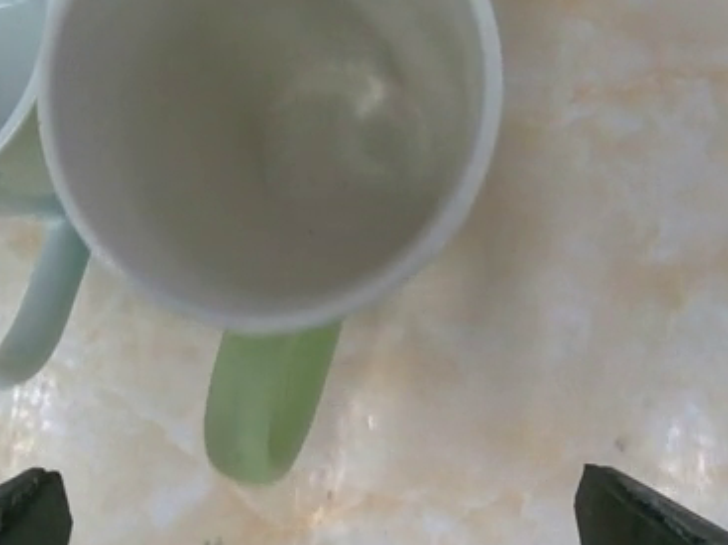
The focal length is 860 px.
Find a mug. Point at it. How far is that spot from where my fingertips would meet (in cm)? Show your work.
Where the fingertips would meet: at (320, 481), depth ≈ 14.9 cm
Mug: at (270, 90), depth ≈ 23.7 cm
Forward = object depth − fingertip depth = 23.7 − 14.9 = 8.8 cm
Right of the fingertips ≈ -1.6 cm
Down from the fingertips ≈ -9.6 cm
Total distance = √(forward² + right² + down²) = √(8.8² + (-1.6)² + (-9.6)²) = 13.1 cm
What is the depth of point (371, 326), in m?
0.250
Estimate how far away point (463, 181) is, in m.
0.144
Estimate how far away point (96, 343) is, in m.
0.262
